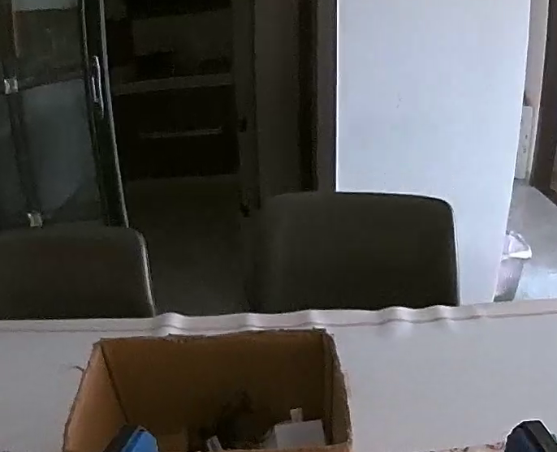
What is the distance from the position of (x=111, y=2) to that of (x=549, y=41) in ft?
10.31

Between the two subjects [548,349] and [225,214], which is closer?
[548,349]

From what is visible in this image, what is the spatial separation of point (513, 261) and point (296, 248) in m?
1.40

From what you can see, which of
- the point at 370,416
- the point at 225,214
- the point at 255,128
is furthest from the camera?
the point at 225,214

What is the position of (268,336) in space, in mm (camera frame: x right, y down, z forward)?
(-10, 106, 476)

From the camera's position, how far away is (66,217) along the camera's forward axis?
69.78 inches

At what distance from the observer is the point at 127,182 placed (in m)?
3.60

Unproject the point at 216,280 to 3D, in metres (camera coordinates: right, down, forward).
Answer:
(-0.293, 0.252, 2.339)

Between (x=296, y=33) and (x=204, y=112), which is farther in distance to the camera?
(x=204, y=112)

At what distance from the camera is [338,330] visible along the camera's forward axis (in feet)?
2.40

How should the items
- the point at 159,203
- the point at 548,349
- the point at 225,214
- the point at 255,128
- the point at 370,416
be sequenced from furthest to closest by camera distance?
the point at 159,203, the point at 225,214, the point at 255,128, the point at 548,349, the point at 370,416

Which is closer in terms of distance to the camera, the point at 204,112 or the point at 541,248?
the point at 541,248

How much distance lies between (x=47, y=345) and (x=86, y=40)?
3.694 feet

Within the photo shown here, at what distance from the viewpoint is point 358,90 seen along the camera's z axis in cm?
145.6

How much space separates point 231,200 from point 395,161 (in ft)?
6.03

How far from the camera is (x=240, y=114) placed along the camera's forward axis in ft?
5.74

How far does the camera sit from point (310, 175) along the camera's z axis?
166.7 centimetres

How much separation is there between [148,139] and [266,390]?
322.6 cm

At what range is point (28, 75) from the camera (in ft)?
5.07

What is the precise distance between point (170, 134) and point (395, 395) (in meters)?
3.14

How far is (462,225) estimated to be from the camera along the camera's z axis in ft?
5.40

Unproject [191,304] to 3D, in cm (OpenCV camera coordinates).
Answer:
(-38.4, 33.7, 215.1)

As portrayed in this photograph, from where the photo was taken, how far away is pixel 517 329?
70.3cm
